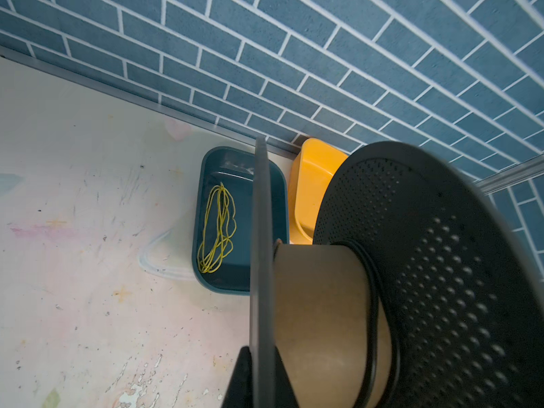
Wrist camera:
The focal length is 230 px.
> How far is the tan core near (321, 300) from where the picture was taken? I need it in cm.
9.7 cm
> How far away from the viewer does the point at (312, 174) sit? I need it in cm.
59.0 cm
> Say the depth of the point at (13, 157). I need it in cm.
32.4 cm
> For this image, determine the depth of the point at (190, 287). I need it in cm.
36.2 cm
